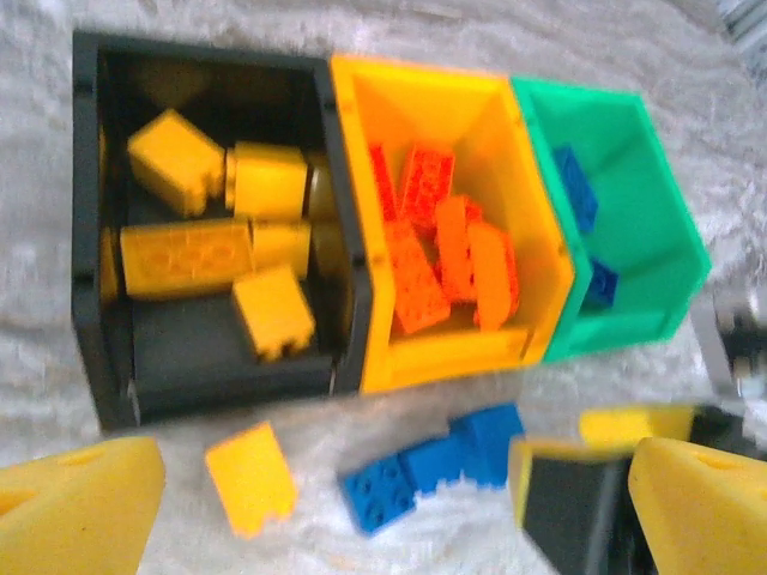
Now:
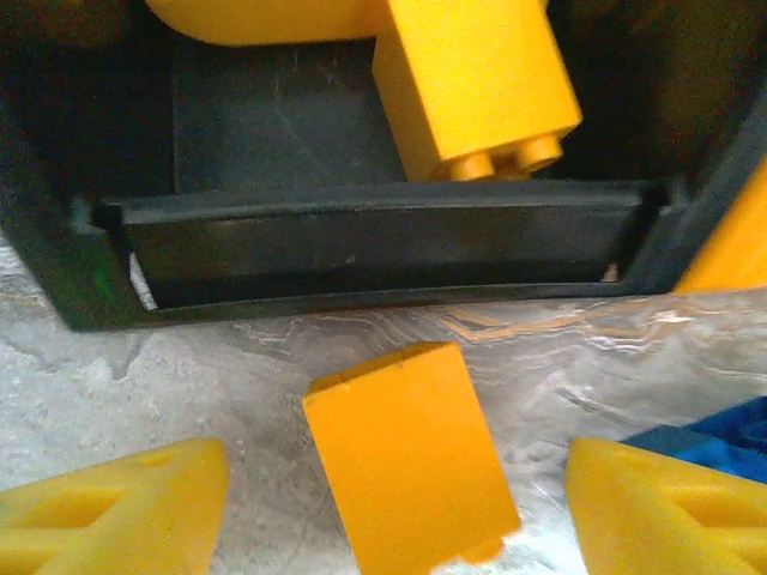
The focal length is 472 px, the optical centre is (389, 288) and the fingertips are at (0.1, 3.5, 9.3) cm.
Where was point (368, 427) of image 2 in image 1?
[231, 466]
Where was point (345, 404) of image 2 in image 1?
[221, 456]
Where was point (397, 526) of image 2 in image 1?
[246, 507]
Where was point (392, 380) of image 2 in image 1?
[241, 444]
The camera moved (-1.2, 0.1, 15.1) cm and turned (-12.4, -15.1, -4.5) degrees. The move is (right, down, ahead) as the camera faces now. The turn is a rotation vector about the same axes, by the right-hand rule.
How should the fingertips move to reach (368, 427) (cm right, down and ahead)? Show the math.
In image 1: (231, 466)
Lens distortion: small
With the camera's turn undone = (231, 466) rotated by (12.4, 15.1, 4.5) degrees = (358, 343)
Parallax in y = 343 - 427 = -84 px
Pixels from centre = 343 - 288 = 55 px
Depth = (focal length * move down - pixels from centre * move ahead) / parallax = (472 * 0.1 - 55 * 15.1) / (-84) = (47.2 - 830.5) / (-84) = -783.3 / (-84) = 9.3 cm
Right of the camera = (x - centre x) * depth / focal length = (368 - 389) * 9.3 / 472 = -0.4 cm
Down from the camera = (y - centre y) * depth / focal length = (427 - 288) * 9.3 / 472 = 2.7 cm
From the fingertips = (right, down, depth) - fingertips = (-0.4, 2.7, 9.3) - (0.1, 3.5, 9.3) = (-0.5, -0.8, 0.0) cm
Between the fingers? yes
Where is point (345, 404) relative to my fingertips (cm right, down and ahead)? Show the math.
In image 1: (221, 456)
Lens distortion: small
With the camera's turn undone = (221, 456) rotated by (12.4, 15.1, 4.5) degrees = (349, 334)
Parallax in y = 334 - 404 = -70 px
Pixels from centre = 334 - 288 = 46 px
Depth = (focal length * move down - pixels from centre * move ahead) / parallax = (472 * 0.1 - 46 * 15.1) / (-70) = (47.2 - 694.6) / (-70) = -647.4 / (-70) = 9.2 cm
Right of the camera = (x - centre x) * depth / focal length = (345 - 389) * 9.2 / 472 = -0.9 cm
Down from the camera = (y - centre y) * depth / focal length = (404 - 288) * 9.2 / 472 = 2.3 cm
From the fingertips = (right, down, depth) - fingertips = (-0.9, 2.3, 9.2) - (0.1, 3.5, 9.3) = (-1.0, -1.2, -0.1) cm
Between the fingers? maybe
